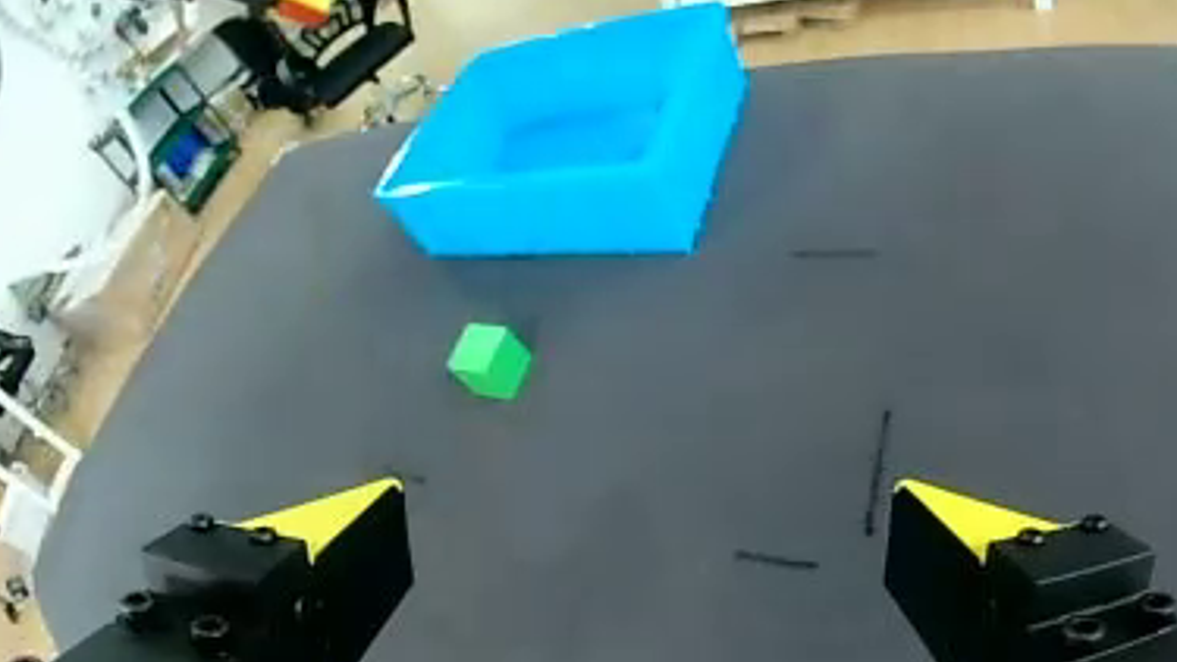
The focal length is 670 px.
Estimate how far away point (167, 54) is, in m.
2.978
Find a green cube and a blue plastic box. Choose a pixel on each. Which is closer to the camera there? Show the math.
Green cube: at (488, 362), depth ~ 35.1 cm
Blue plastic box: at (575, 142), depth ~ 50.7 cm
Compare the depths: 35.1 < 50.7
Answer: green cube
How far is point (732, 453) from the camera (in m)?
0.294
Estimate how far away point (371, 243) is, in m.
0.539
